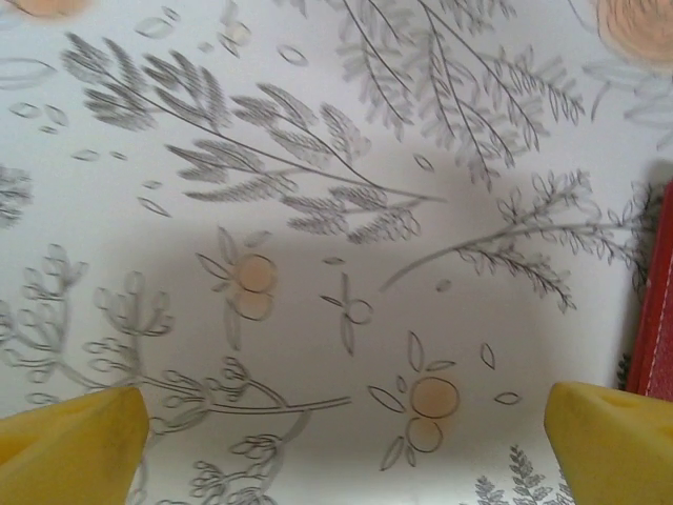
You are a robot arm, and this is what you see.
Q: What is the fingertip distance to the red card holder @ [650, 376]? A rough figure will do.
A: 0.08 m
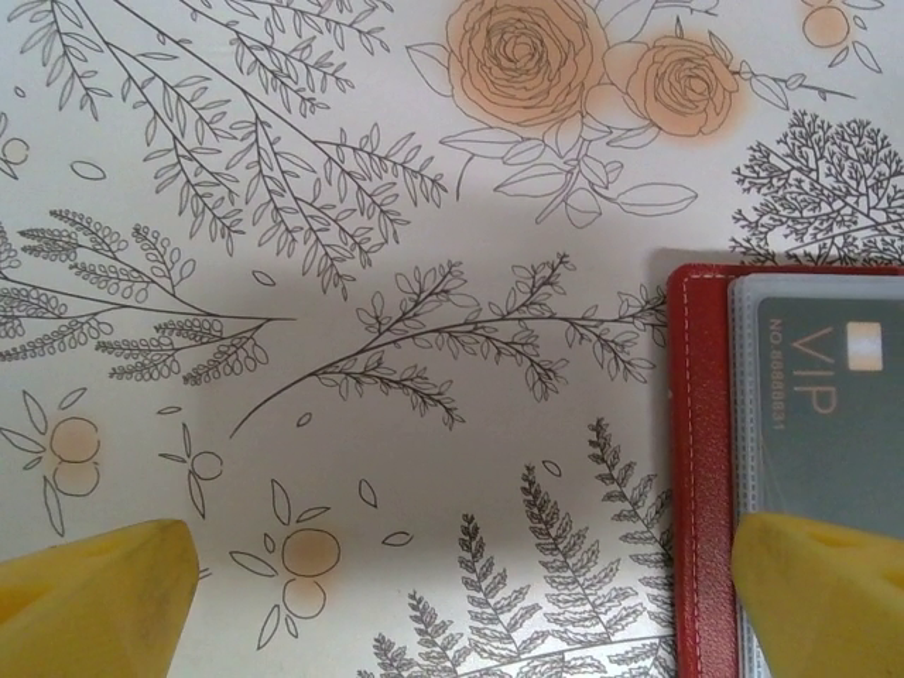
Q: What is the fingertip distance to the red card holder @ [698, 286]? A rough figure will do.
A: 0.08 m
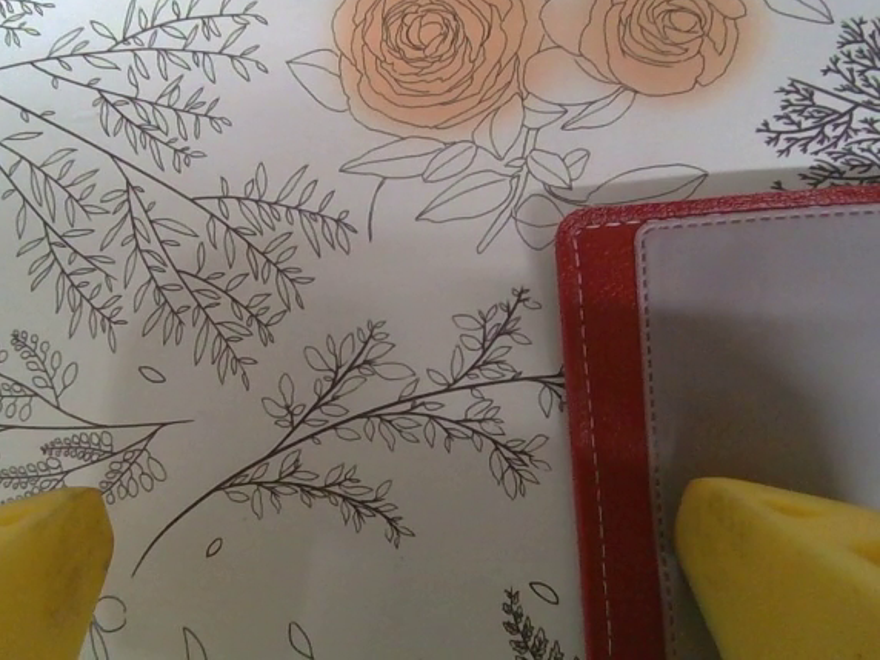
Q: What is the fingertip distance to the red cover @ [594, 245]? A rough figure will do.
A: 0.05 m
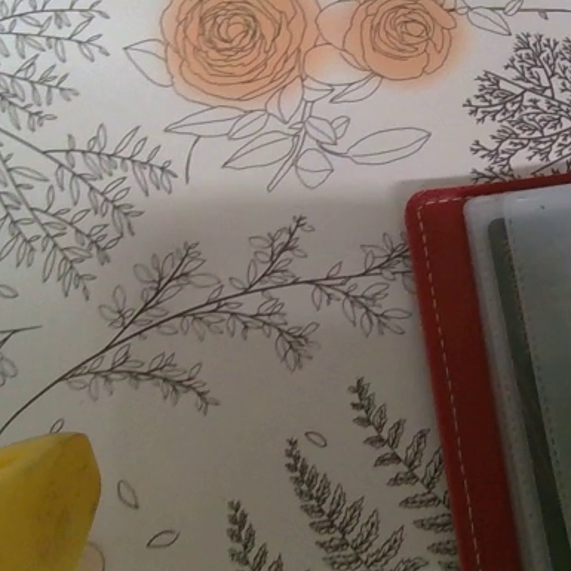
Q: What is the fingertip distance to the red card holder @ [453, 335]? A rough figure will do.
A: 0.04 m
